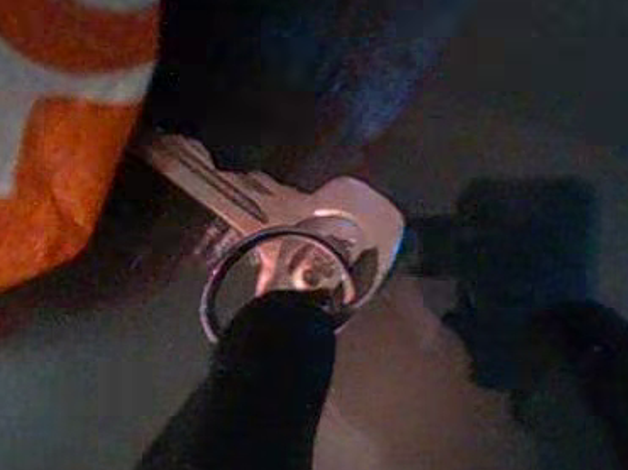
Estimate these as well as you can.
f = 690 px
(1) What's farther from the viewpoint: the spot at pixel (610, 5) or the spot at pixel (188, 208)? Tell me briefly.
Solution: The spot at pixel (188, 208) is the more distant one.
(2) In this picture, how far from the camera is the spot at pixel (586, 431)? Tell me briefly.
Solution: Its depth is about 7.2 cm.
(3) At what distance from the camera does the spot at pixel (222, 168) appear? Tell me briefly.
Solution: Roughly 16.2 cm.
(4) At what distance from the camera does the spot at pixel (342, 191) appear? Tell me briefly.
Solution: About 14.9 cm.
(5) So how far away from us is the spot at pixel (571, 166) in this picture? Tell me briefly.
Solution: The camera is 14.2 cm from the spot at pixel (571, 166).
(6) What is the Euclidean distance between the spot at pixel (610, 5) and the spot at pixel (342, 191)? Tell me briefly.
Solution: Around 6.6 cm, point to point.
